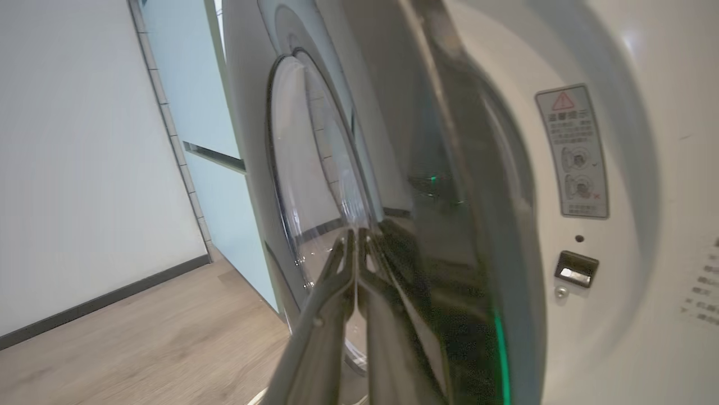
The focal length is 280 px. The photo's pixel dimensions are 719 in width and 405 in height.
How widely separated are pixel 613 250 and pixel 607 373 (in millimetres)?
84

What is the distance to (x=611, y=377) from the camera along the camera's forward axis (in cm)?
16.1

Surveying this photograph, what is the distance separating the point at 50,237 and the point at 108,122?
44.4 cm

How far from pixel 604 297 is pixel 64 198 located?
4.454ft

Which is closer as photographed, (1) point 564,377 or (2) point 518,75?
(2) point 518,75

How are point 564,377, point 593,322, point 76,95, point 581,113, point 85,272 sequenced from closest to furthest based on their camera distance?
1. point 581,113
2. point 593,322
3. point 564,377
4. point 76,95
5. point 85,272

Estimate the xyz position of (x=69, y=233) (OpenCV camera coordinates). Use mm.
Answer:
(-1007, 113, 922)

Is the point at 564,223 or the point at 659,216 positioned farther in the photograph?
the point at 564,223

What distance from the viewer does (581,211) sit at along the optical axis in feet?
0.500

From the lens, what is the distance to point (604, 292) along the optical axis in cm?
15.3

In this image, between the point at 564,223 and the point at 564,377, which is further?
the point at 564,377

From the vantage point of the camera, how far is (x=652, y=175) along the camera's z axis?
0.122 meters

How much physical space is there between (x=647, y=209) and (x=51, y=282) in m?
1.482

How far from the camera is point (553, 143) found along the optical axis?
153 millimetres

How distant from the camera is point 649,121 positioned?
0.386 ft

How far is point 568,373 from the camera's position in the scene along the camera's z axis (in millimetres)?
180

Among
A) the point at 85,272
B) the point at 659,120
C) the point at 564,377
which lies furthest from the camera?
the point at 85,272

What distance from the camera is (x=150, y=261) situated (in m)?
1.101

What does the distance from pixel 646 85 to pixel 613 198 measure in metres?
0.056

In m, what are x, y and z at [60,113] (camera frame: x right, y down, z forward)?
(-0.958, -0.284, 0.843)

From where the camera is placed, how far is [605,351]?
15.9 cm

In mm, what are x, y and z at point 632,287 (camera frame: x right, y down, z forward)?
(150, 46, 141)

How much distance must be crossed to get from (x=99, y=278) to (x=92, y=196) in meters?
0.316
